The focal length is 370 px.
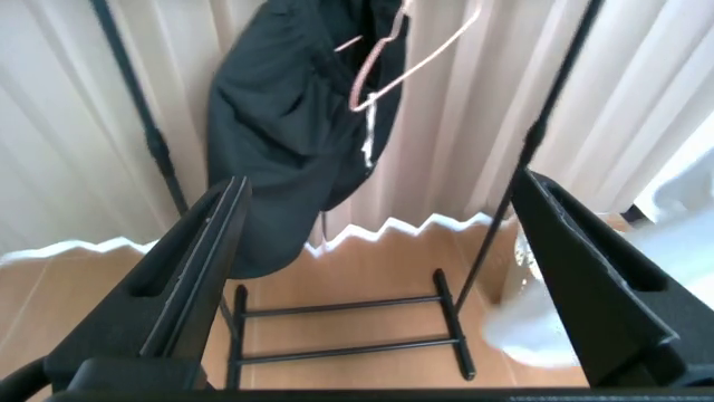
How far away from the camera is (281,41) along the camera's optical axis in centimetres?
47.5

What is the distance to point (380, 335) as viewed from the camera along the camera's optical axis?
1.229 meters

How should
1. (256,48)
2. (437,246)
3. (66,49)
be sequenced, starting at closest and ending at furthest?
(256,48) → (66,49) → (437,246)

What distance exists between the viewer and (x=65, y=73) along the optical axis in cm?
93.7

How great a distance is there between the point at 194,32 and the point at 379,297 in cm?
100.6

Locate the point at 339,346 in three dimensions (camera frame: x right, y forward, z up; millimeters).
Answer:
(-46, 1201, -486)

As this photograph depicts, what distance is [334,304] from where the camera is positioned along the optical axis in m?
1.304

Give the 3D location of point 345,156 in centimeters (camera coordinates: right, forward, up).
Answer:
(-1.6, 71.4, 8.3)

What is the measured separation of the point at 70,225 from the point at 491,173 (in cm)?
156.6

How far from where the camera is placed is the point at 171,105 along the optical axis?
1.033 m

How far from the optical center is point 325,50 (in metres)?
0.507

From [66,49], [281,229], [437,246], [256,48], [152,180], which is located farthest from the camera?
[437,246]

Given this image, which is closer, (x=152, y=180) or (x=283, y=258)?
(x=283, y=258)

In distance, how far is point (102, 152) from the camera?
1.119 metres

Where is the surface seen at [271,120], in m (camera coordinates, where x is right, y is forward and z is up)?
(-0.112, 0.499, 0.108)

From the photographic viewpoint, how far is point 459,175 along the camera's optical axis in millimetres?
1356

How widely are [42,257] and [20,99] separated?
0.744 metres

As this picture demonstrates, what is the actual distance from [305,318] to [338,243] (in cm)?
34.2

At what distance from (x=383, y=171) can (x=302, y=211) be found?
0.660m

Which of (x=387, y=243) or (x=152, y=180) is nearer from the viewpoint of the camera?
(x=152, y=180)

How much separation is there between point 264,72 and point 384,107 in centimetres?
31.9

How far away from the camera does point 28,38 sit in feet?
2.866

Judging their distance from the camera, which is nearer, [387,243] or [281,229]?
[281,229]
